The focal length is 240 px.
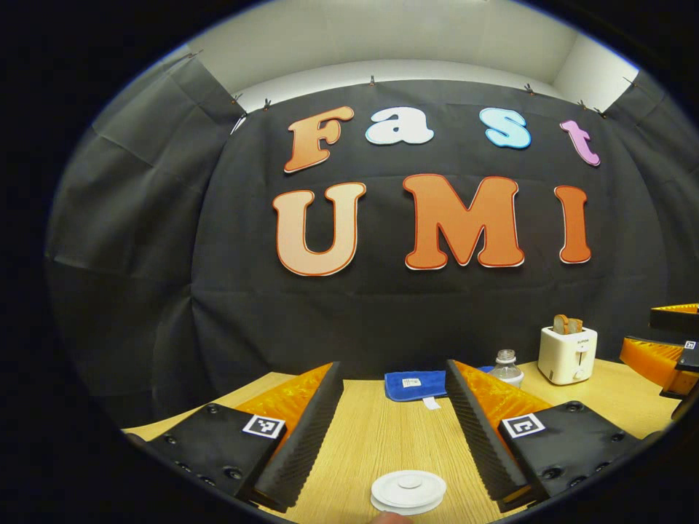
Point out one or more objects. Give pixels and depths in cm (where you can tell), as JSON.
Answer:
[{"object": "toaster", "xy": [567, 354], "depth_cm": 31.7}, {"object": "blue towel", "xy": [409, 384], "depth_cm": 55.0}, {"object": "bottle", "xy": [506, 367], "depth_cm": 23.2}, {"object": "lid", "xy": [408, 490]}, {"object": "table", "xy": [376, 437], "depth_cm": 33.8}]

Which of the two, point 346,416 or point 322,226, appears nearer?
point 346,416

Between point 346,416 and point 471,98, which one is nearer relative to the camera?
point 346,416

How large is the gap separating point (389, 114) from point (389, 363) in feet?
3.199

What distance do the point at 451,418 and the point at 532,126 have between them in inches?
45.99

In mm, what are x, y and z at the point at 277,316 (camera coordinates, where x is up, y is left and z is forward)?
(-196, 241, 716)

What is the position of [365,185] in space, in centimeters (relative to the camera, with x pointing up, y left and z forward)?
(27.1, -4.4, 68.8)

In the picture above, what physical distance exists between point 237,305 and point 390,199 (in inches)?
25.06

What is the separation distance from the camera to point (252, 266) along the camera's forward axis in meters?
0.738

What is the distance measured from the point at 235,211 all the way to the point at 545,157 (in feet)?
3.790

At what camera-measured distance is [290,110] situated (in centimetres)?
78.8

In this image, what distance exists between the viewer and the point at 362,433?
0.356 m

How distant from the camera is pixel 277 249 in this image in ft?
2.401

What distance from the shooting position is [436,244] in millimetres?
639

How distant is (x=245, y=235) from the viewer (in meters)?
0.754

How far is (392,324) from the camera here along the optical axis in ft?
2.162

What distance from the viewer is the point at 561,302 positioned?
1.570ft

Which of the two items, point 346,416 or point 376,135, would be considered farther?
point 376,135
